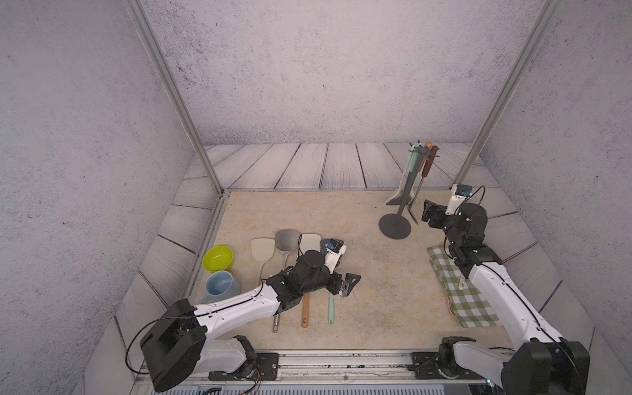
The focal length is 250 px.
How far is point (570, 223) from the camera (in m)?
0.685
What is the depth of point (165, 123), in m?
0.857
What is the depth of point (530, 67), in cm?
80.7
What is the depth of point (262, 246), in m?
0.995
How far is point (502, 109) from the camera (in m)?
0.928
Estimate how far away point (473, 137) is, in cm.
105.2
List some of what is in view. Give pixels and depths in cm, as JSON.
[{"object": "lime green bowl", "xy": [218, 258], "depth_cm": 97.8}]
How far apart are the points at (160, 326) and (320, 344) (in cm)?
49.9
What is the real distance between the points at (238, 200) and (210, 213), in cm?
14.5
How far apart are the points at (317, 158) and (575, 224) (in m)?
0.889
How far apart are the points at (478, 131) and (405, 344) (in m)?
0.874
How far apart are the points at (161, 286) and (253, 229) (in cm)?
38.8
